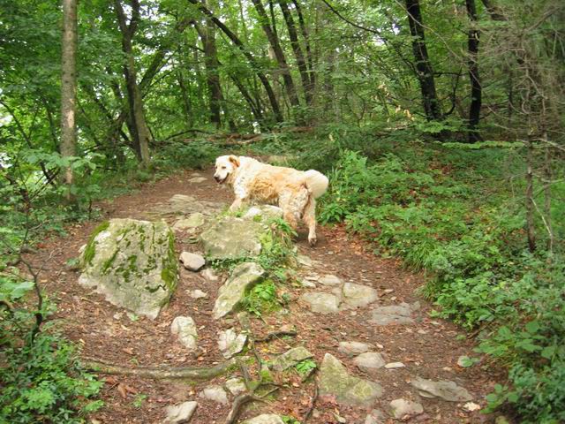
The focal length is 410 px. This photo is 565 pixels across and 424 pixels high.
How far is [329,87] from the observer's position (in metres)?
11.3

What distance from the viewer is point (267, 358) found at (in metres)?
4.31

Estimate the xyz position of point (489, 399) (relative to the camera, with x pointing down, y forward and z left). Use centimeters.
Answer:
(162, 353, -178)

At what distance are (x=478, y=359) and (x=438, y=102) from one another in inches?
335

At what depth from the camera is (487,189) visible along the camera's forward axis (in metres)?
8.48

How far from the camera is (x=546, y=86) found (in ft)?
16.1

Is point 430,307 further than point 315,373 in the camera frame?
Yes

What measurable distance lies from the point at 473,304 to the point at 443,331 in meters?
0.52

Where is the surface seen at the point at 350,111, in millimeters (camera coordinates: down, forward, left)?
(-2689, 10984, -1813)

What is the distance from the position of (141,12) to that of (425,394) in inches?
488

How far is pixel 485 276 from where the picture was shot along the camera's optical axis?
5164 mm

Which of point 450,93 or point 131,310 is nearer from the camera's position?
point 131,310

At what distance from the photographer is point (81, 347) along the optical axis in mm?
4074

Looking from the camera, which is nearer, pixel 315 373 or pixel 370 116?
pixel 315 373

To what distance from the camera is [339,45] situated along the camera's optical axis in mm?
10188

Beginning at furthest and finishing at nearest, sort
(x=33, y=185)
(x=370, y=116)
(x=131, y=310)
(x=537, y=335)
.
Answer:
(x=370, y=116) → (x=33, y=185) → (x=131, y=310) → (x=537, y=335)

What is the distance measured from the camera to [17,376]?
130 inches

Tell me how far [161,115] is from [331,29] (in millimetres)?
10037

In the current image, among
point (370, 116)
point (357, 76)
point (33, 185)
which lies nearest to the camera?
point (33, 185)

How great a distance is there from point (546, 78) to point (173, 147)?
403 inches

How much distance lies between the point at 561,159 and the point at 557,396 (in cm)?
302

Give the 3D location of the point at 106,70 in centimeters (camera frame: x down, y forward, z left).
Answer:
(-416, 1202, 517)

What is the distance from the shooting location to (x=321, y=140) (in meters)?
10.8
